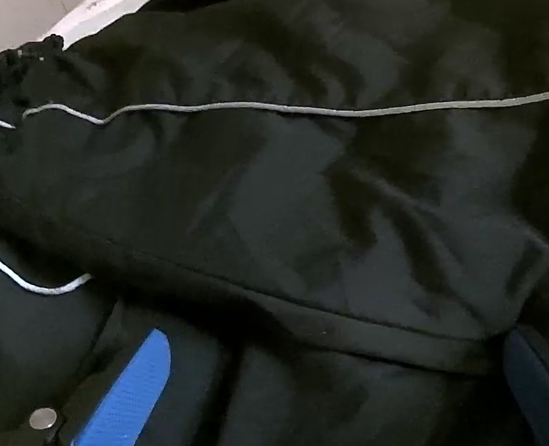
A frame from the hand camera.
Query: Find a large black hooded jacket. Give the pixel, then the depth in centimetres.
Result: (372, 183), 13.4 cm
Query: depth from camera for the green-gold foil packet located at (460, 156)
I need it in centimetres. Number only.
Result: not in frame
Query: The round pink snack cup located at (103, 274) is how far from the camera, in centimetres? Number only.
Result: not in this picture
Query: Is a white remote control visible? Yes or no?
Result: no
